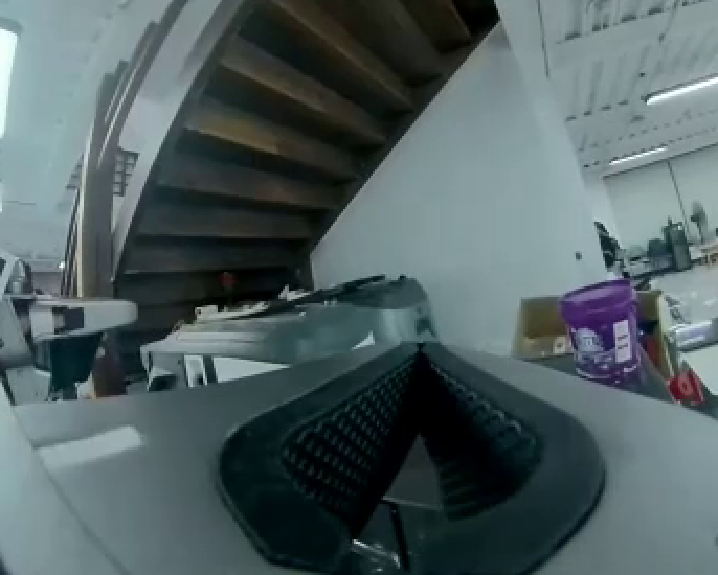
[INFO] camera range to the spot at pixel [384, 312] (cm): 143
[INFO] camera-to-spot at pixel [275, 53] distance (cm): 106
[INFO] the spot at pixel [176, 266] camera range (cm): 168
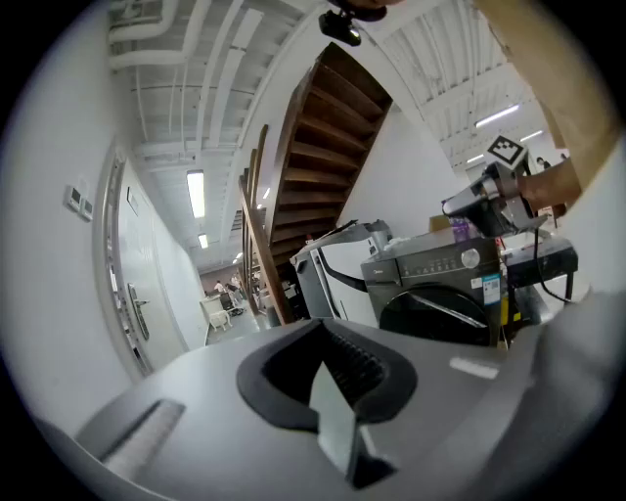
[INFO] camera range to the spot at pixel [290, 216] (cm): 185
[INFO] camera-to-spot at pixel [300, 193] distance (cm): 173
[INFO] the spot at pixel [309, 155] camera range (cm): 133
